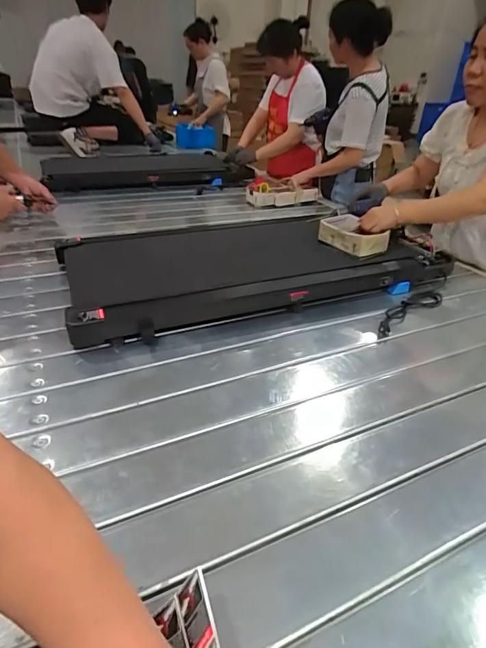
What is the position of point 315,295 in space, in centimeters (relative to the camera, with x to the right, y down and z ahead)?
(18.8, -7.4, 105.9)

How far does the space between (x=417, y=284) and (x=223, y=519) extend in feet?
3.064

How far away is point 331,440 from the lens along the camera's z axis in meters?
0.661

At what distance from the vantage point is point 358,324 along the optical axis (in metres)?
1.008

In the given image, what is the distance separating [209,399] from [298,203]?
150.8 cm

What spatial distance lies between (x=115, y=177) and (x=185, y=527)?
192.2 centimetres

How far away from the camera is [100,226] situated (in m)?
1.623

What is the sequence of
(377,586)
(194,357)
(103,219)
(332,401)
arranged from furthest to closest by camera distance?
(103,219) > (194,357) > (332,401) > (377,586)

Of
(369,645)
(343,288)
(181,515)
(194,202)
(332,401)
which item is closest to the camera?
(369,645)

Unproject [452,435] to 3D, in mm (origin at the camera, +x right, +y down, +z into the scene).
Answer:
(351, 186, 681)

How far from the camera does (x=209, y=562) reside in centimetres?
47.6

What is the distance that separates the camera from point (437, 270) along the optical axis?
117.2 cm

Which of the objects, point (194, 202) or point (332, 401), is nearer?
point (332, 401)

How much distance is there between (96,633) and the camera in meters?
0.230

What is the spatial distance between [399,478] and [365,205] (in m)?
0.983

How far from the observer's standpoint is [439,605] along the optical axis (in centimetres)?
45.2

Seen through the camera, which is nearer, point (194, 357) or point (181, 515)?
point (181, 515)

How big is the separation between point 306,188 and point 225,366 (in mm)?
1536

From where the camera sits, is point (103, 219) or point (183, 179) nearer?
point (103, 219)

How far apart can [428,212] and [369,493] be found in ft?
3.080

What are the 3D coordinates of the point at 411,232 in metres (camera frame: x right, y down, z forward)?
(0.615, -0.333, 1.485)

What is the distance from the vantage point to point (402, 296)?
1.140 m

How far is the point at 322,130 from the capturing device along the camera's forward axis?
2197mm
